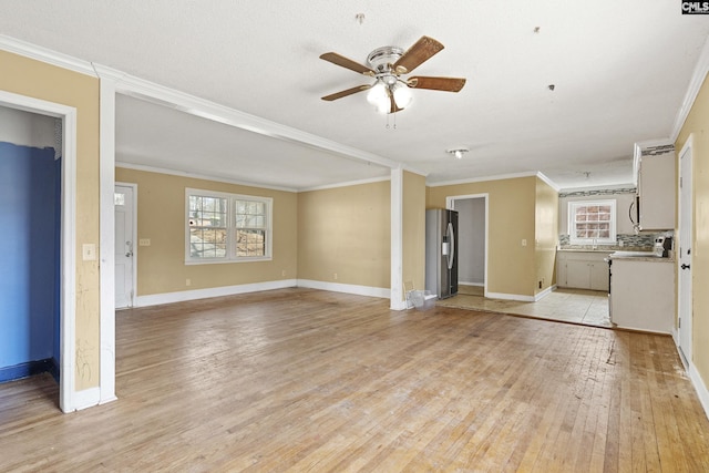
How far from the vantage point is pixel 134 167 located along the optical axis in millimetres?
6062

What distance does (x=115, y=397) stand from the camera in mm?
2652

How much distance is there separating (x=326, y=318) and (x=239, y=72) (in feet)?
11.9

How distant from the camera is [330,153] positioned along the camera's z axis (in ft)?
16.0

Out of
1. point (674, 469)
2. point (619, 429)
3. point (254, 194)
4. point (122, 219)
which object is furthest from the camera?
point (254, 194)

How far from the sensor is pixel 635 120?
372 cm

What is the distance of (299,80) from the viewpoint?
2.87 meters

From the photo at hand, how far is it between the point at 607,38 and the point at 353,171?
4.80m

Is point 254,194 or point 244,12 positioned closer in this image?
point 244,12

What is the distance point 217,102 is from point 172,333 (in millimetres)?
2896

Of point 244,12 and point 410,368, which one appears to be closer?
point 244,12

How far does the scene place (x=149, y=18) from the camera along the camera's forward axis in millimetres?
2055

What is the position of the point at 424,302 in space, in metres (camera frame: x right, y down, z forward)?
(1.24, 1.17, 6.19)

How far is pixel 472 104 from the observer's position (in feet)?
11.0

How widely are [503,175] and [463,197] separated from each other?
3.07 feet

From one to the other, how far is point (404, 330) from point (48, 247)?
389 centimetres

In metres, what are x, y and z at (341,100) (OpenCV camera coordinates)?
(-0.12, -1.26, 3.26)

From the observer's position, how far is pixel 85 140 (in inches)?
99.4

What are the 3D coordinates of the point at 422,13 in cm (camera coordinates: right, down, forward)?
(39, -126, 199)

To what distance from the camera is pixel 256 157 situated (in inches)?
219

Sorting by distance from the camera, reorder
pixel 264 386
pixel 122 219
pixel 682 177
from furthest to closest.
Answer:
pixel 122 219, pixel 682 177, pixel 264 386

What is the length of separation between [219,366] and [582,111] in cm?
431

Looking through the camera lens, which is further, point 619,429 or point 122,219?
point 122,219
